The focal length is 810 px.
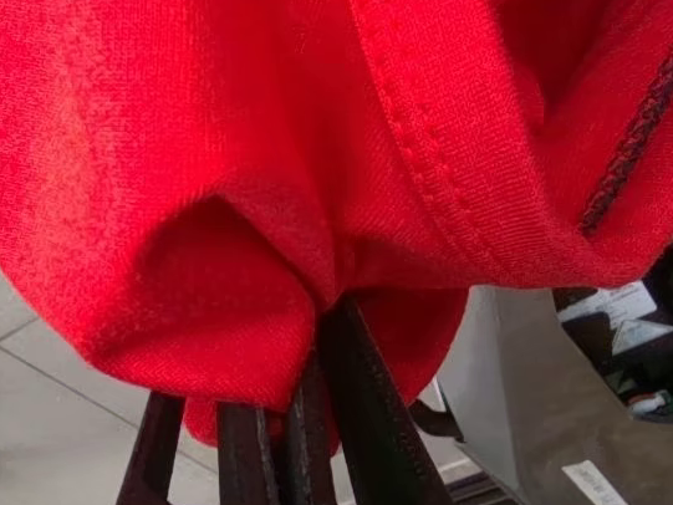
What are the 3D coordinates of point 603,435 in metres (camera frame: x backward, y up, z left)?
(-0.626, -0.134, -0.189)

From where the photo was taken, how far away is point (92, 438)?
39.44 inches

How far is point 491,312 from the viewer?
0.51 m

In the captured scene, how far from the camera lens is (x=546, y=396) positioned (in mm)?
583

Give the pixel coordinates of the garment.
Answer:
(198, 95)

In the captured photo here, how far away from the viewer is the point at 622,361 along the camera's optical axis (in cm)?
57.2

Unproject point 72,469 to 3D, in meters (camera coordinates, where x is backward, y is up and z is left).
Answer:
(-1.057, -0.299, 0.365)

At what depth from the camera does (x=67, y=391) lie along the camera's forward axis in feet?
3.00

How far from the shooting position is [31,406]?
3.033 ft

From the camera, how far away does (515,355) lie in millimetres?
539

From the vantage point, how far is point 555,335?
525 millimetres
